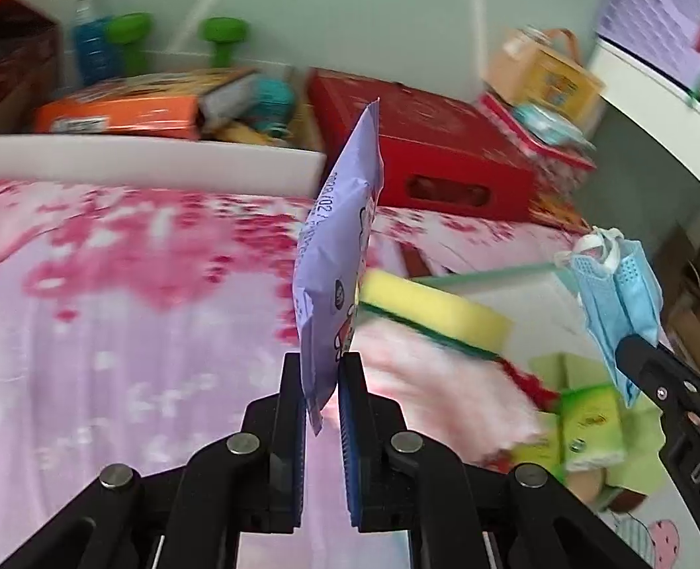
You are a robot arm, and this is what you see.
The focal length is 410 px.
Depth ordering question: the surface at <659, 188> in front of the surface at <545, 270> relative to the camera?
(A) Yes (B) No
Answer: B
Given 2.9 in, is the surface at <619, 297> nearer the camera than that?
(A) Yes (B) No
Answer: B
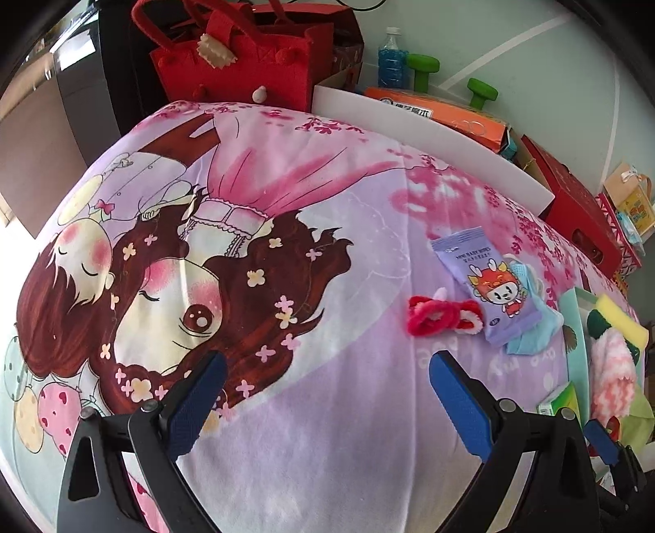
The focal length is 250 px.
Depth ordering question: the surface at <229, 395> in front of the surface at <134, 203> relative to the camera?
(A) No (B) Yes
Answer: B
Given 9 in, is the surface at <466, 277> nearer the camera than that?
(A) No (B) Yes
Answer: B
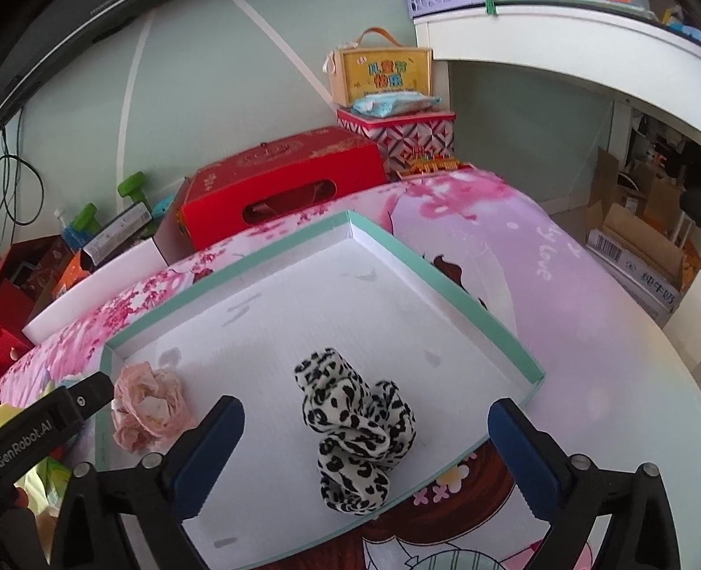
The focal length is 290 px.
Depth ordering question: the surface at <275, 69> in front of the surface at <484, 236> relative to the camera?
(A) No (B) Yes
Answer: A
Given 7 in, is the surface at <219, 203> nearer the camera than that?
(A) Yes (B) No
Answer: B
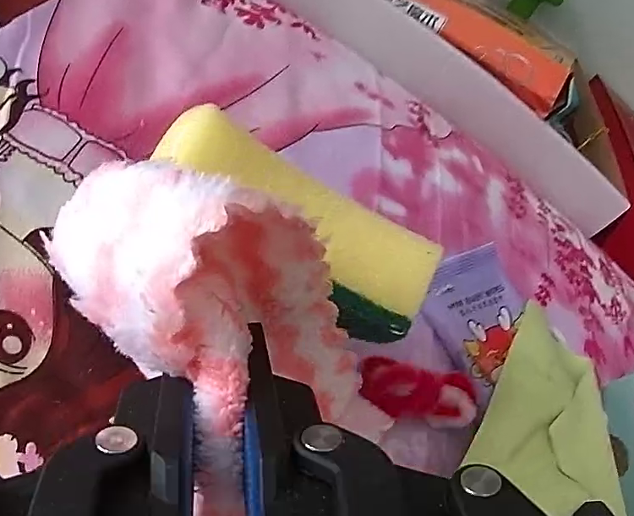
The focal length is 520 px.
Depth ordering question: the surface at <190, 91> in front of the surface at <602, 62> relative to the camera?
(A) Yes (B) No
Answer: A
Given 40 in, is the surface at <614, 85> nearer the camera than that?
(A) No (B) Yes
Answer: B
